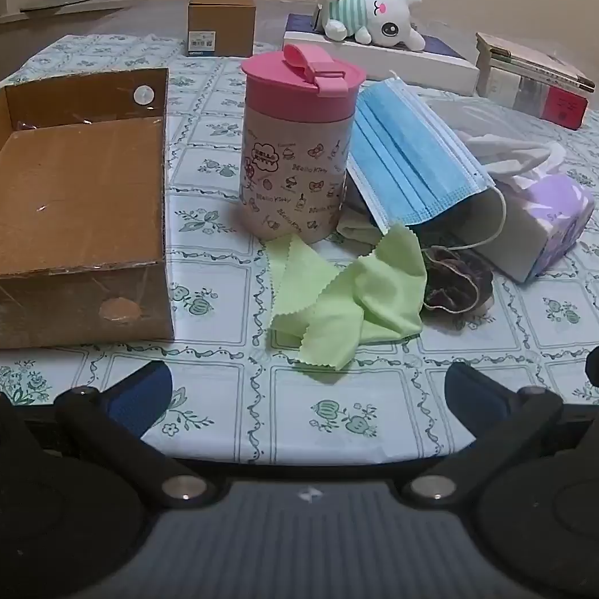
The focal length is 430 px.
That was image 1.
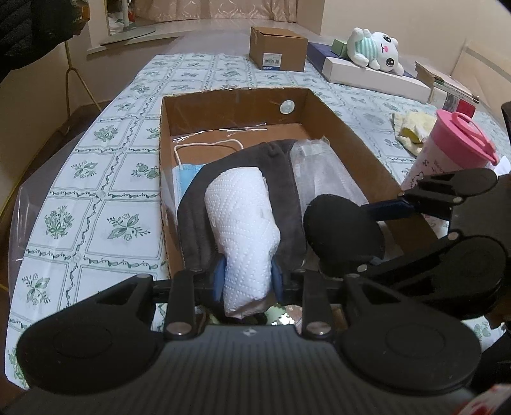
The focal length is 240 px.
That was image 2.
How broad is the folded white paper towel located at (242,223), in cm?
4.2
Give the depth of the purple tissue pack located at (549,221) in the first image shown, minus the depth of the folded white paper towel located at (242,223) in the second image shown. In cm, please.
14.6
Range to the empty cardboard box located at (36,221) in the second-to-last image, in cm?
31.4
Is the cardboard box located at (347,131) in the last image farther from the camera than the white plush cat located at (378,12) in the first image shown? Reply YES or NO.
NO
